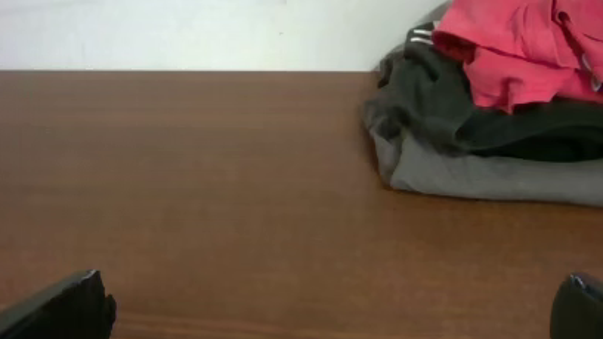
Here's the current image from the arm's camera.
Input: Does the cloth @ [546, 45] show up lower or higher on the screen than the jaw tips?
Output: higher
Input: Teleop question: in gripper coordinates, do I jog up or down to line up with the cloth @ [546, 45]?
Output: down
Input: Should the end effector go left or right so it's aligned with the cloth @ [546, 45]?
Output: right
